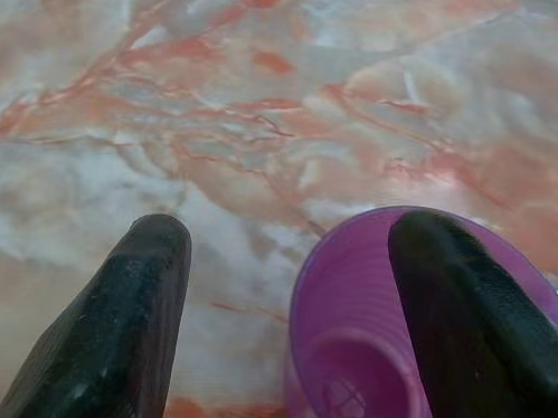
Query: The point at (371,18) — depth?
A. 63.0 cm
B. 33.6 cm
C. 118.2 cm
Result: B. 33.6 cm
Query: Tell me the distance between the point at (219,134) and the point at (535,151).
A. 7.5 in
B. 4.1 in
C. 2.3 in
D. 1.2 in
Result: A. 7.5 in
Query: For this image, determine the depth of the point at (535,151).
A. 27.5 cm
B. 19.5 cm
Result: A. 27.5 cm
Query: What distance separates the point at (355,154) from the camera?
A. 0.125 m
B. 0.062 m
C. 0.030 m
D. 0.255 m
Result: D. 0.255 m
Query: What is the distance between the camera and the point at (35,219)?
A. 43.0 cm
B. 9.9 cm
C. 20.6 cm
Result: C. 20.6 cm
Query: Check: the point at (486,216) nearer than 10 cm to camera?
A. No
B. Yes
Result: A. No
